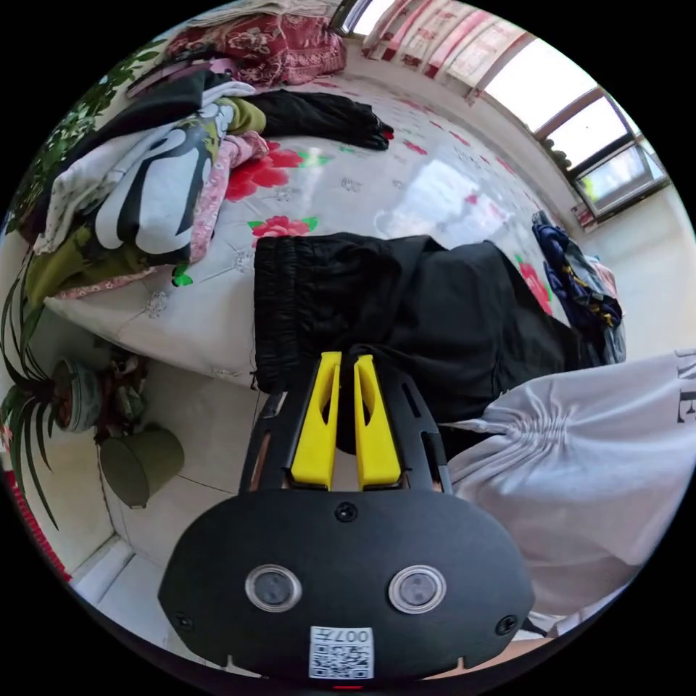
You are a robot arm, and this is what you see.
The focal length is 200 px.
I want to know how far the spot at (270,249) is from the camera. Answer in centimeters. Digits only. 16.4
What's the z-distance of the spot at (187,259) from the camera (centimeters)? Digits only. 13.5
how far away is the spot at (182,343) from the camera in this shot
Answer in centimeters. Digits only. 17.1
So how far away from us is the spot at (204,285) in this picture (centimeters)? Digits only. 17.7
